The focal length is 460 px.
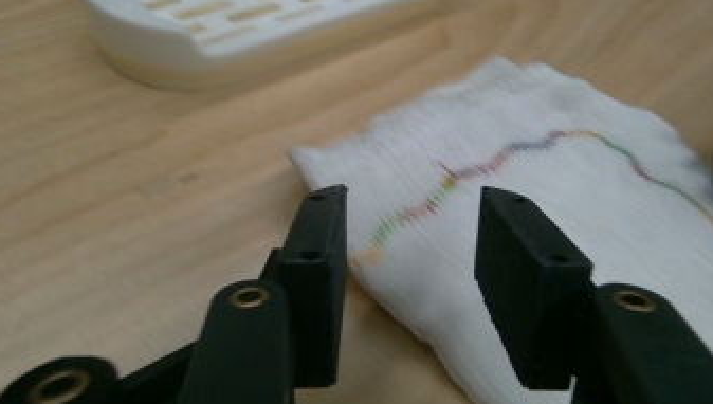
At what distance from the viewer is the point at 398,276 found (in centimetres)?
12.6

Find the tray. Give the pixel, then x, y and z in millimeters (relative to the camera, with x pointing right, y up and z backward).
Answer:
(259,9), at (-37, 73, -173)

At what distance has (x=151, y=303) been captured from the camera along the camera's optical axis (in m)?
0.113

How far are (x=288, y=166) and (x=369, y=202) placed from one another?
3.0cm

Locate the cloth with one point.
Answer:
(574,221)

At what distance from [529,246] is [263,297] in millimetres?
43

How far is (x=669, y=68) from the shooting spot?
0.724 feet

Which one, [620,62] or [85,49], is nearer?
[85,49]

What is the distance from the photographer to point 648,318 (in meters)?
0.060

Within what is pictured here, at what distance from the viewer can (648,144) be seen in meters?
0.175

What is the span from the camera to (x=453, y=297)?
12.4cm

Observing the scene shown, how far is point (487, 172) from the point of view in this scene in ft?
0.480

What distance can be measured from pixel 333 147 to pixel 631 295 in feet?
0.339

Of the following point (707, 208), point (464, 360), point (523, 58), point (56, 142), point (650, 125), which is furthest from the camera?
point (523, 58)

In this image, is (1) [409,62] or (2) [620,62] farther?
(2) [620,62]

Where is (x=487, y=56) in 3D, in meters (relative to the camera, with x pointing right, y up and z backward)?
(0.058, 0.065, -0.201)

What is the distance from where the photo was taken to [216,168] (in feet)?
0.462

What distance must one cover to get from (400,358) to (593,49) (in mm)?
187

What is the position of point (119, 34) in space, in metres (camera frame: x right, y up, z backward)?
(-0.074, 0.052, -0.143)
